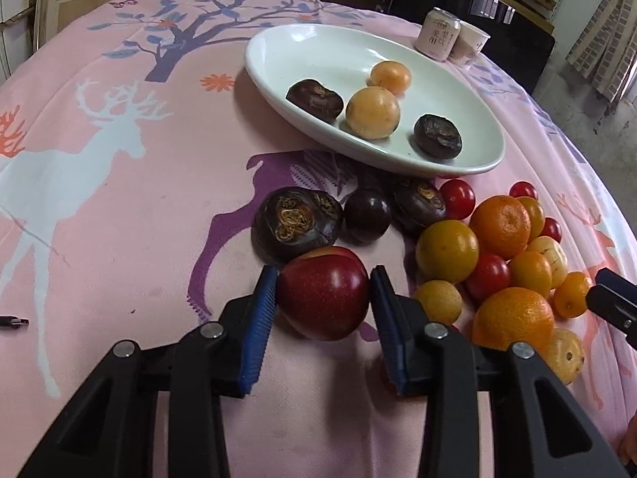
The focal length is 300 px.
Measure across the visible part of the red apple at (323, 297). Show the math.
Real size ≈ 3.8 cm
Opposite edges: (323, 247), (323, 341)
Apparent size = 341 − 247 = 94 px
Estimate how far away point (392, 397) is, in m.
0.11
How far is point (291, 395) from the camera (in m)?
0.11
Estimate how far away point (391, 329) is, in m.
0.08
